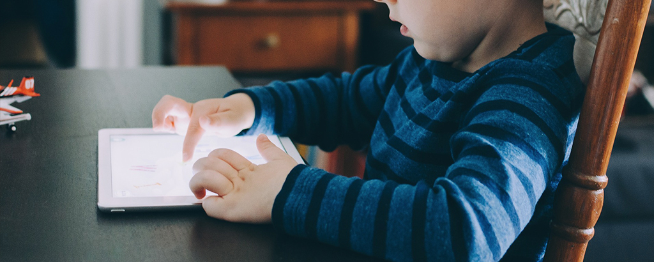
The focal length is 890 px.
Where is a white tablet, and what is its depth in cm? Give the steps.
Location: (160, 167)
Edge pixels: (98, 177), (294, 146)
Size in pixels = sqrt((294 - 98)^2 + (177 - 146)^2) = 198 px
Physical size: about 21.3 cm
Distance = focal length * physical size / size in pixels = 890 * 21.3 / 198 = 95.7 cm
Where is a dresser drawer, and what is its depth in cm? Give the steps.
Location: (269, 42)
Edge pixels: (195, 42), (341, 43)
Size in pixels = sqrt((341 - 195)^2 + (43 - 42)^2) = 146 px
Physical size: about 47.1 cm
Distance = focal length * physical size / size in pixels = 890 * 47.1 / 146 = 287.1 cm
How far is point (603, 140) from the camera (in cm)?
85.2
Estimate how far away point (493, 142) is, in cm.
82.7
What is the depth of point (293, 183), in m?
0.843
